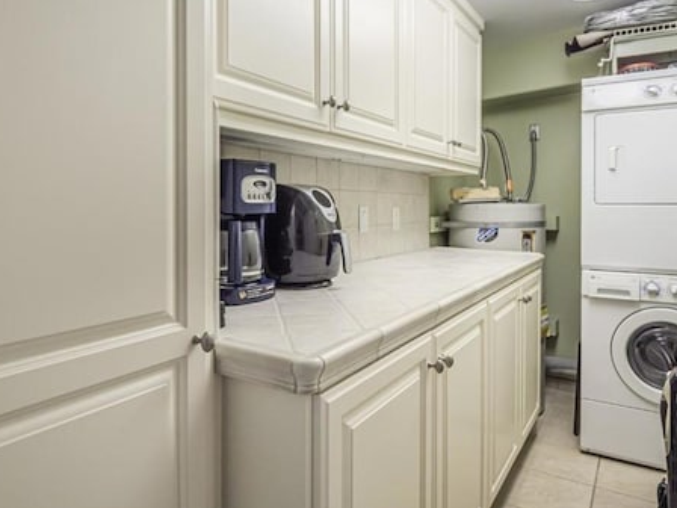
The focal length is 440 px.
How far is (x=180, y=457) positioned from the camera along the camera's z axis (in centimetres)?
90

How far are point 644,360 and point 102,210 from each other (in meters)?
2.38

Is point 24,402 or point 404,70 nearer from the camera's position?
point 24,402

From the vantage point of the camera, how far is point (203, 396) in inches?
36.3

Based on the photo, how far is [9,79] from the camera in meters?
0.62

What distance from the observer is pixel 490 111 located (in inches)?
126

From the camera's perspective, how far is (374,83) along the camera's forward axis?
5.00 ft

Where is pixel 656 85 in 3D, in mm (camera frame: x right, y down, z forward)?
(1482, -784, 1884)

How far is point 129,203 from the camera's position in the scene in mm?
776

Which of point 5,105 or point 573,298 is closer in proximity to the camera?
point 5,105

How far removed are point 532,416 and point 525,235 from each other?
1.00 m

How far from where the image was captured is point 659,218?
1943 millimetres

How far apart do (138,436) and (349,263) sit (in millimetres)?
739

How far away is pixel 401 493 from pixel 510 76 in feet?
8.81

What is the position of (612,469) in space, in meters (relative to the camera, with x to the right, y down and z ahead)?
(1.31, 1.02, 2.10)

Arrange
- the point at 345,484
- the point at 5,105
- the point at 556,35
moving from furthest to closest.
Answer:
the point at 556,35, the point at 345,484, the point at 5,105

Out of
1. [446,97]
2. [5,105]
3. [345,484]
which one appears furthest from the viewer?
[446,97]

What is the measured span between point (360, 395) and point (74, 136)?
69cm

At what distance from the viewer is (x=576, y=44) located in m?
2.29

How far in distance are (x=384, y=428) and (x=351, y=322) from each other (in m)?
0.24

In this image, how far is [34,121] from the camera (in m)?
0.65

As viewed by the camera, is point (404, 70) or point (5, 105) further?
point (404, 70)

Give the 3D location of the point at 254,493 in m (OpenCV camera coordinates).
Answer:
(-0.16, 0.47, 0.94)
